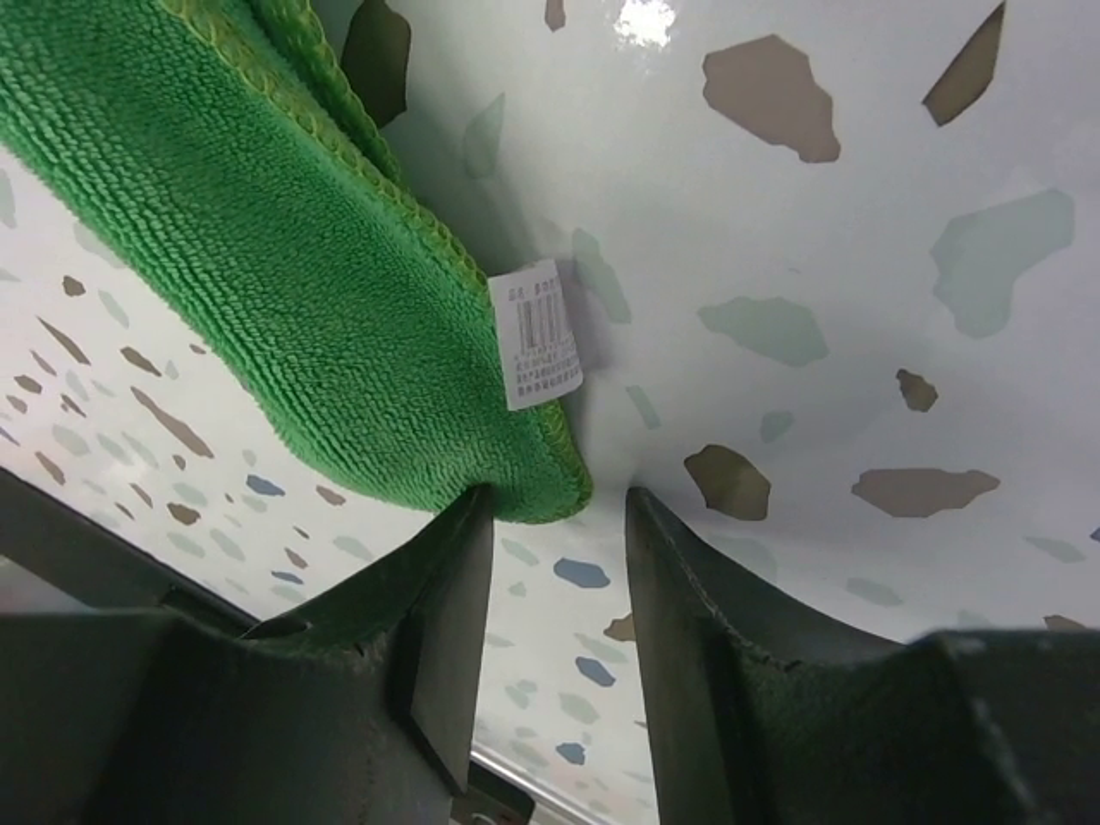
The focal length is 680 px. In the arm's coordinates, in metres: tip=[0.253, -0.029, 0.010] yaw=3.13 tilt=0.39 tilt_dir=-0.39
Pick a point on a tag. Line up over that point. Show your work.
Tag: pixel (540, 361)
Spot straight below the gripper: (557, 504)
Offset right in the image ~ 0.000 m
Offset up in the image ~ 0.042 m
Image right, in the arm's axes = (cos(yaw), sin(yaw)) = (cos(3.13), sin(3.13)) = (-1.000, 0.012)
Image up, in the arm's axes = (-sin(yaw), cos(yaw)) = (-0.012, -1.000)
Move = offset right * image right + offset up * image up = 0.000 * (-1.000, 0.012) + 0.042 * (-0.012, -1.000) = (-0.001, -0.042) m
Target = tip + move = (0.253, -0.029) + (-0.001, -0.042) = (0.252, -0.071) m
Length of the move = sqrt((-0.001)**2 + (-0.042)**2) = 0.042 m
Lined up before moving (within 0.02 m)? 0.042 >= 0.02, so no
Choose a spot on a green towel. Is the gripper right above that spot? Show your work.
Green towel: pixel (200, 129)
Spot straight below the gripper: (557, 504)
Offset right in the image ~ -0.048 m
Offset up in the image ~ 0.080 m
Image right, in the arm's axes = (cos(yaw), sin(yaw)) = (cos(3.13), sin(3.13)) = (-1.000, 0.012)
Image up, in the arm's axes = (-sin(yaw), cos(yaw)) = (-0.012, -1.000)
Move = offset right * image right + offset up * image up = -0.048 * (-1.000, 0.012) + 0.080 * (-0.012, -1.000) = (0.047, -0.081) m
Target = tip + move = (0.253, -0.029) + (0.047, -0.081) = (0.300, -0.110) m
Length of the move = sqrt(0.047**2 + (-0.081)**2) = 0.094 m
Lined up (within 0.02 m)? 0.094 >= 0.02, so no
